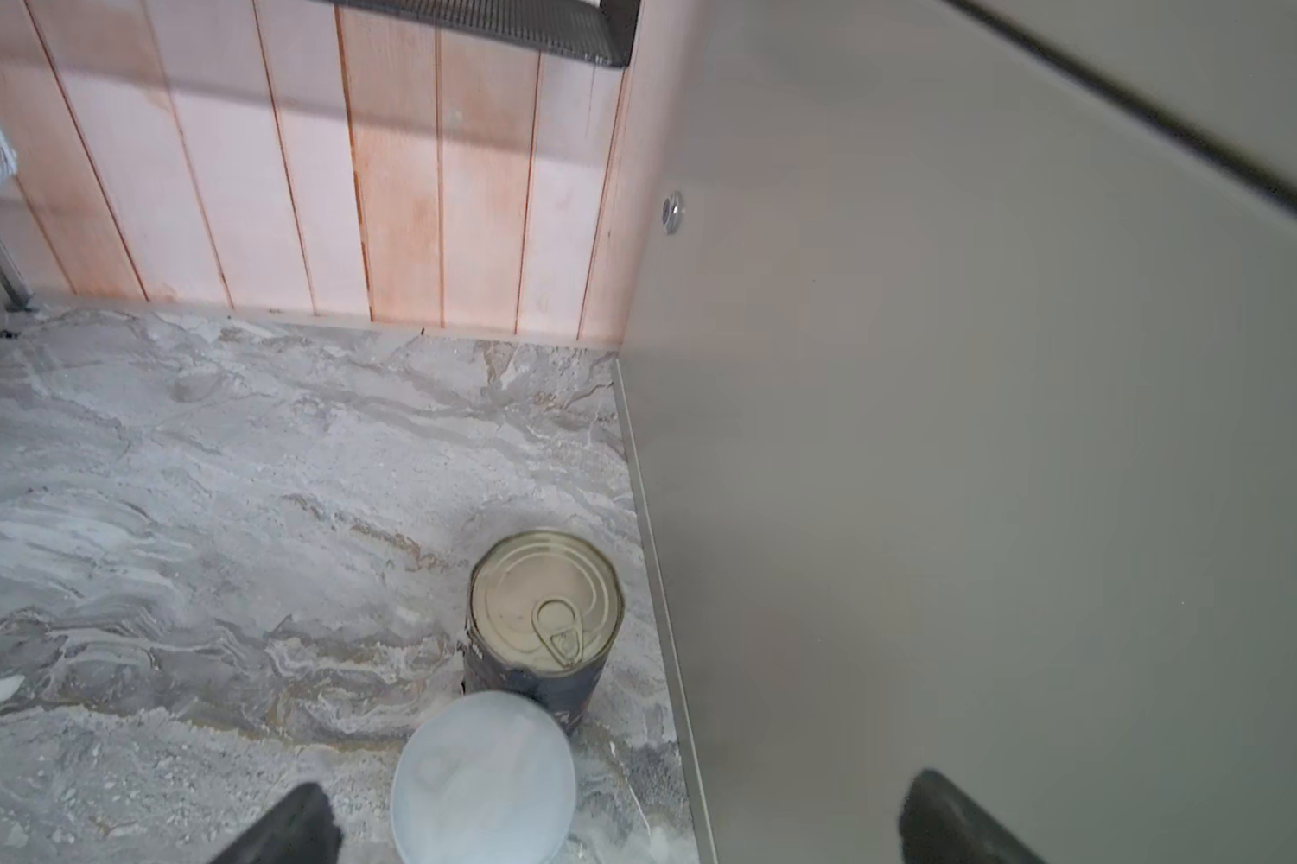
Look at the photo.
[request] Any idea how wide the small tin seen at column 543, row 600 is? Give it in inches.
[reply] roughly 2.7 inches
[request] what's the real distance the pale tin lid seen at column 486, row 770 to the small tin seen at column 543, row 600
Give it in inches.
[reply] Around 2.7 inches, point to point.
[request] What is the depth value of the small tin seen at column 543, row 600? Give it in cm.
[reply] Maybe 27.2 centimetres.
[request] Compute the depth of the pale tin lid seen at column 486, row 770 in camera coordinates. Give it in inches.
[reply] 9.5 inches.
